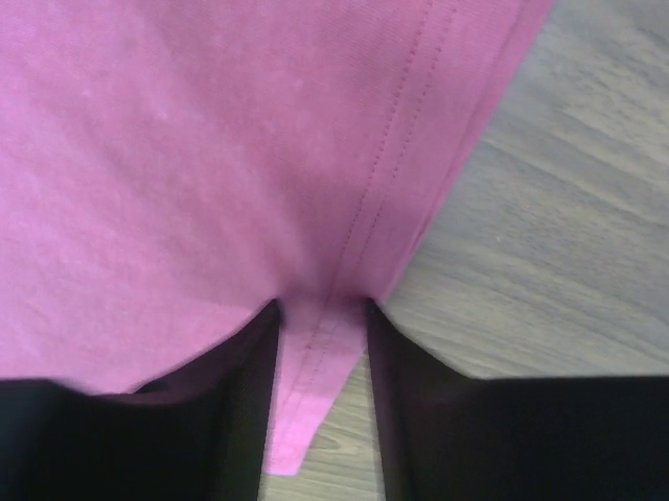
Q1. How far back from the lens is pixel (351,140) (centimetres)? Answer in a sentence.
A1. The distance from the camera to pixel (351,140) is 11.3 centimetres.

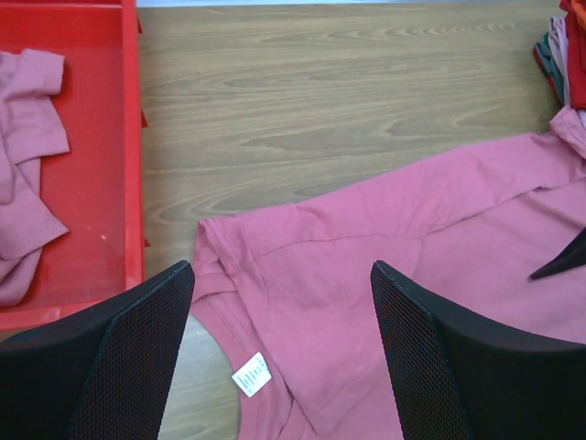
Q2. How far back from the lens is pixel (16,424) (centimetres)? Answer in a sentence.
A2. The distance from the camera to pixel (16,424) is 6.1 centimetres.

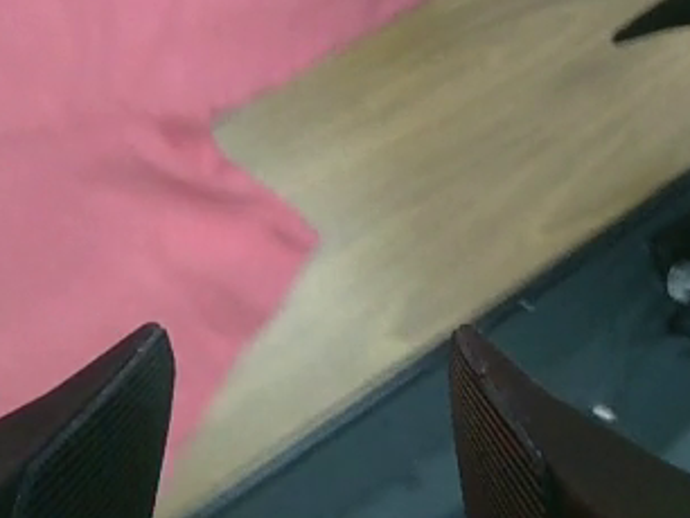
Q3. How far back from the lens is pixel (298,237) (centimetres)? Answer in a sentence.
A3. The distance from the camera to pixel (298,237) is 39.8 centimetres.

